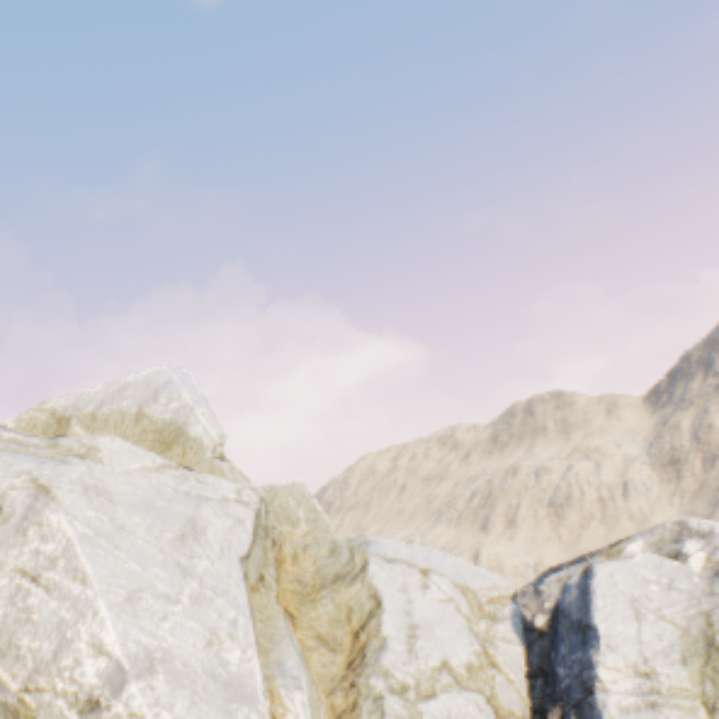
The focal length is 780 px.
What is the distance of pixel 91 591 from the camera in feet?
32.6

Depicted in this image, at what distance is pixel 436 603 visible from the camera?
14635 mm

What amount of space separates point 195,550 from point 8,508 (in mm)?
2883

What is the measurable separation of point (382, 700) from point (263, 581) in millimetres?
2636

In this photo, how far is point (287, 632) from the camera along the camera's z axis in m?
12.4

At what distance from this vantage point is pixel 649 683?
12.3 meters

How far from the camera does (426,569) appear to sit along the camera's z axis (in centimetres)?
1535

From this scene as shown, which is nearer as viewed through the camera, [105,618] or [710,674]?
[105,618]

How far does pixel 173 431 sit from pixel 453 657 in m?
6.20

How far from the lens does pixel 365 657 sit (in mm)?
12858

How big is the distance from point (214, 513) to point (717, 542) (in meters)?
8.20

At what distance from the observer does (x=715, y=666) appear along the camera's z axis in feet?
40.7

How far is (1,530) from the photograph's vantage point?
1075cm

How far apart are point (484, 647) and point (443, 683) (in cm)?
166

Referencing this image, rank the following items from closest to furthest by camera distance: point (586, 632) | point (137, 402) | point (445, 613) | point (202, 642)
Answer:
1. point (202, 642)
2. point (586, 632)
3. point (445, 613)
4. point (137, 402)

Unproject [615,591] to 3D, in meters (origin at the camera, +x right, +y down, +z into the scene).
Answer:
(3.73, 3.50, 13.61)

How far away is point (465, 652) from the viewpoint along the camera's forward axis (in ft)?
45.7

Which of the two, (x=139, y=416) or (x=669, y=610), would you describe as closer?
(x=669, y=610)

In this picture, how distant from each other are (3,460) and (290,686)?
17.9 ft

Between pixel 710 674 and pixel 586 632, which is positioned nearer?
pixel 710 674

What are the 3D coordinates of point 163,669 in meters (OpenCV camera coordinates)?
(-2.47, 3.73, 9.62)

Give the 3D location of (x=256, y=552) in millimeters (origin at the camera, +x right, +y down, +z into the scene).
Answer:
(-1873, 3198, 13384)

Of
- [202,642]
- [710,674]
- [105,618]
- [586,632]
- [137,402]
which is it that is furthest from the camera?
[137,402]
